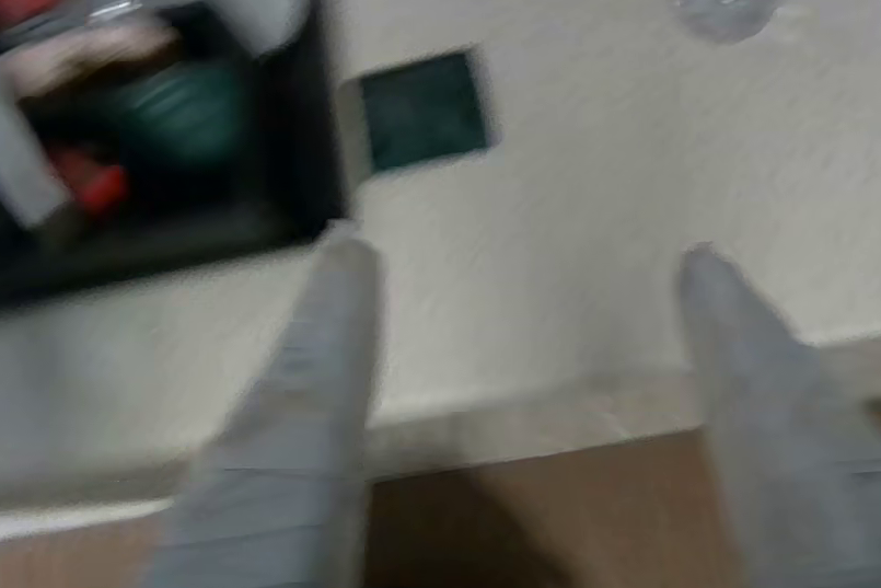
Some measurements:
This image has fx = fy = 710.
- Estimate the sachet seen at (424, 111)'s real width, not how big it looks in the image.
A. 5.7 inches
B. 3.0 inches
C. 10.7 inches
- B. 3.0 inches
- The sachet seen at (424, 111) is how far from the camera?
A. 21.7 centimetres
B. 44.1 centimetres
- B. 44.1 centimetres
